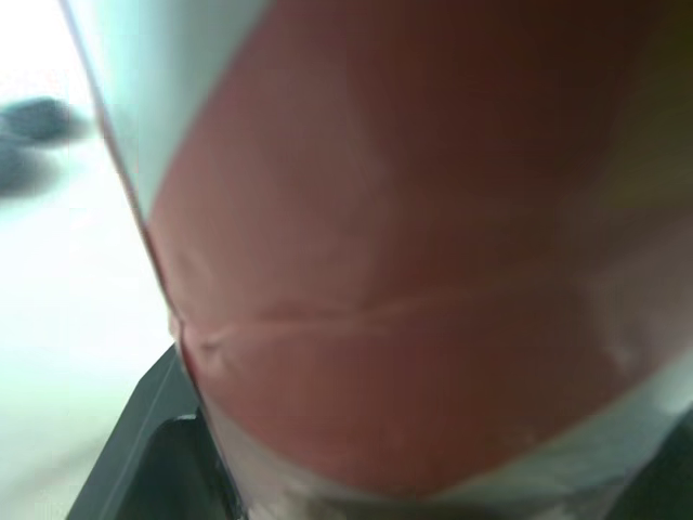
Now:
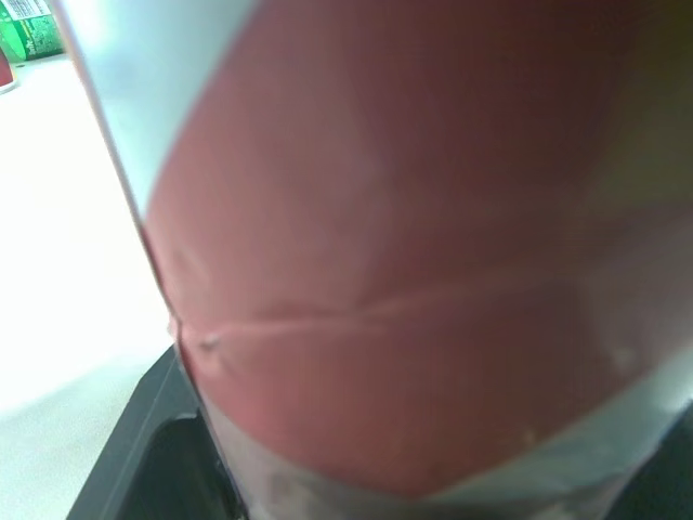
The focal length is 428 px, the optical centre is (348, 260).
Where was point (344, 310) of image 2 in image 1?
moved
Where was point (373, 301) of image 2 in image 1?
moved
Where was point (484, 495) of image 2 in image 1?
moved
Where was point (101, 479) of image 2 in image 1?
on the gripper
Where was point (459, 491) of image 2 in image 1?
moved
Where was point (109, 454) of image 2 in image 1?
on the gripper
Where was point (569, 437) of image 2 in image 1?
moved
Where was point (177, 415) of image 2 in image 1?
on the gripper
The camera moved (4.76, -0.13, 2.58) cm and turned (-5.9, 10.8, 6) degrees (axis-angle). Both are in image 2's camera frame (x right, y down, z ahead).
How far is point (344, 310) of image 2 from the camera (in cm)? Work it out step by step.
Same point in image 1: it moved, so can't triangulate
Depth ≈ 5.5 cm
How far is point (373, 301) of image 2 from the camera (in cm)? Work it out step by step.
Same point in image 1: it moved, so can't triangulate
Depth ≈ 5.4 cm
